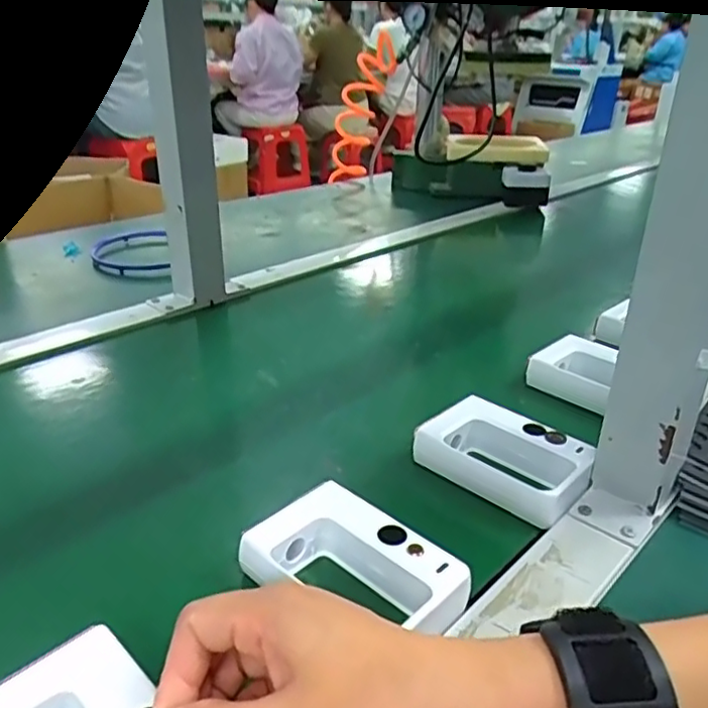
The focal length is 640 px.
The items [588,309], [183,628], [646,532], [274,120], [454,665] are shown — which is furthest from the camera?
[274,120]

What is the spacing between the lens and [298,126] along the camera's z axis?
2.121 meters

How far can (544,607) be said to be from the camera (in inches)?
11.82

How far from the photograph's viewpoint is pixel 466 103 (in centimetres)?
221.2

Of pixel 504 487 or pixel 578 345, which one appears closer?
pixel 504 487

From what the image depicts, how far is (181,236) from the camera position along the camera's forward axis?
0.557m

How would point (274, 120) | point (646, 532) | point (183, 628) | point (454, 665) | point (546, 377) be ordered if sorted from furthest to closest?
point (274, 120) > point (546, 377) > point (646, 532) > point (183, 628) > point (454, 665)

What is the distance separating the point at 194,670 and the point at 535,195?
81.6cm

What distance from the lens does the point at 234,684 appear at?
244 millimetres

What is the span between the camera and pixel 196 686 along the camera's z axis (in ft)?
0.733

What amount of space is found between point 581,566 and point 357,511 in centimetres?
11.7

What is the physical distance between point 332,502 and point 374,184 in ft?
2.492

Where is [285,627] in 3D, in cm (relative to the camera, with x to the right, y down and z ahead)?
(-2.2, 9.0, 21.0)

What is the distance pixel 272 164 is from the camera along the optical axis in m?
2.240

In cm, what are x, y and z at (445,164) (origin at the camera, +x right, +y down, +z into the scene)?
(12.9, -26.7, 89.7)

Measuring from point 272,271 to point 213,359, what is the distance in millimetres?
113

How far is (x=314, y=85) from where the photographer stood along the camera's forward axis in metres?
2.104

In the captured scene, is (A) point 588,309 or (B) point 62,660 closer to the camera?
(B) point 62,660

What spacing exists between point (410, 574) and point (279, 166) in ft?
6.994

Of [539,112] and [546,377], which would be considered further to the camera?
[539,112]

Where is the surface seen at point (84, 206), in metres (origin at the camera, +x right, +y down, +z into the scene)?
(-0.535, -0.293, 1.262)

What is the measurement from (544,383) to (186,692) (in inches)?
13.49

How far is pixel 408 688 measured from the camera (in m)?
0.191
